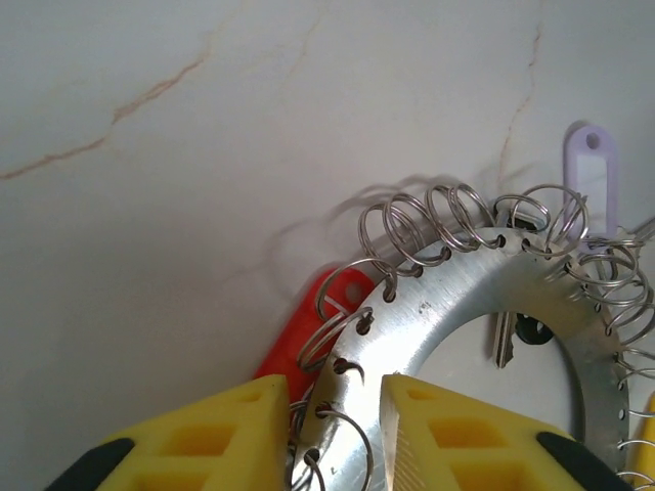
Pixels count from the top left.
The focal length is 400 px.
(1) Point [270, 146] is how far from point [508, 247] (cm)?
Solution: 8.4 cm
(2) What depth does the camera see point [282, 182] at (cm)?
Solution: 10.8 cm
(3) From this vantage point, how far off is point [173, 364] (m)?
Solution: 0.096 m
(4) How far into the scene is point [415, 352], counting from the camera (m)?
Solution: 0.118 m
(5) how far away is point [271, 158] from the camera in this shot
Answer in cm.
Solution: 10.7 cm
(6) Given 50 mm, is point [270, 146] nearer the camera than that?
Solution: nope
